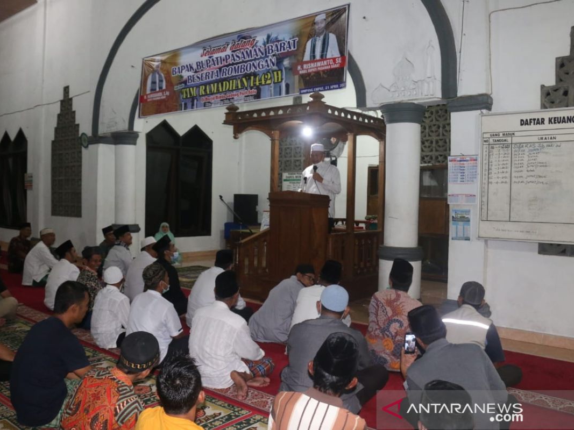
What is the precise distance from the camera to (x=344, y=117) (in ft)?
18.6

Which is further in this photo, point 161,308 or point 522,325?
point 522,325

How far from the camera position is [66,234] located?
912cm

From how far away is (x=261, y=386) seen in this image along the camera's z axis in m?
3.36

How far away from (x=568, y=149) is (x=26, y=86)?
9843mm

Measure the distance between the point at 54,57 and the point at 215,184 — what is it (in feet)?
12.1

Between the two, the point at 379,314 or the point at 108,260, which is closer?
the point at 379,314

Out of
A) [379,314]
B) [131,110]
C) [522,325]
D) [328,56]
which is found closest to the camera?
[379,314]

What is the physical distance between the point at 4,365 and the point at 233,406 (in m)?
1.50

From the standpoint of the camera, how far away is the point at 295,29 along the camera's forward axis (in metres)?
5.56

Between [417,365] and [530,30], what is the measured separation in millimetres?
3380

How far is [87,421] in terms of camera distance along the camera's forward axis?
6.32ft

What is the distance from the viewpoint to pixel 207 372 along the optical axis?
320cm

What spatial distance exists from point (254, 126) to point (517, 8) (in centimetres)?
303

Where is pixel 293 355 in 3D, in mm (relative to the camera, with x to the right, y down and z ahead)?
(33, 678, 2528)

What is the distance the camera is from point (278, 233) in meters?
5.57

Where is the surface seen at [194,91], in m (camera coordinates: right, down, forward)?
(-1.17, -1.56, 6.56)

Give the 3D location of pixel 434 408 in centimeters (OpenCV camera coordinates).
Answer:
(39, 51, 138)

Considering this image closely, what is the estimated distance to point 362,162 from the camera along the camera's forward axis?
8.83 metres

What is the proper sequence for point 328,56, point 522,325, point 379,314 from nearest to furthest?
1. point 379,314
2. point 522,325
3. point 328,56

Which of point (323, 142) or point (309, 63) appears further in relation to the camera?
point (323, 142)

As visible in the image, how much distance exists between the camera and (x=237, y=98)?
20.1 ft

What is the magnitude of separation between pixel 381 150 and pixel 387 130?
1304 millimetres
